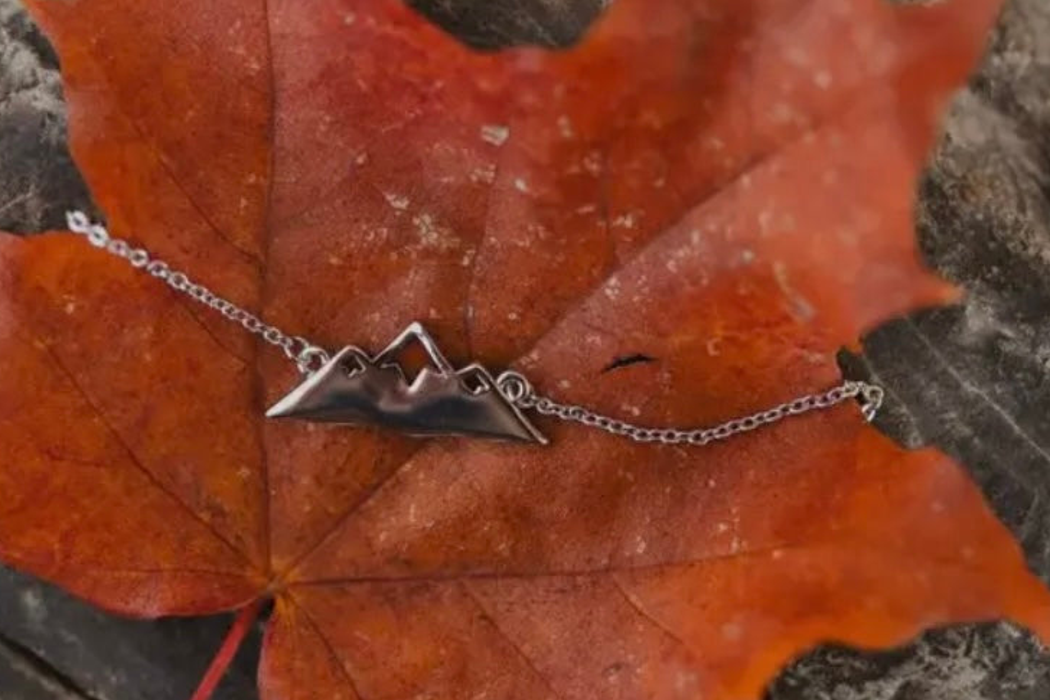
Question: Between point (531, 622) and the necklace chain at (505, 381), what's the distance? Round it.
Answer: 3 centimeters

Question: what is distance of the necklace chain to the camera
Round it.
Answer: 31 centimeters

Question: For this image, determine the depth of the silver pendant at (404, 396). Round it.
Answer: 31 centimeters

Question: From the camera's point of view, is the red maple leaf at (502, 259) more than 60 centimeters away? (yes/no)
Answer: No

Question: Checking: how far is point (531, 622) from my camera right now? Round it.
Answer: 31 centimeters

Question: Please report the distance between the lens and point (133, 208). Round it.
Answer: 31 centimeters

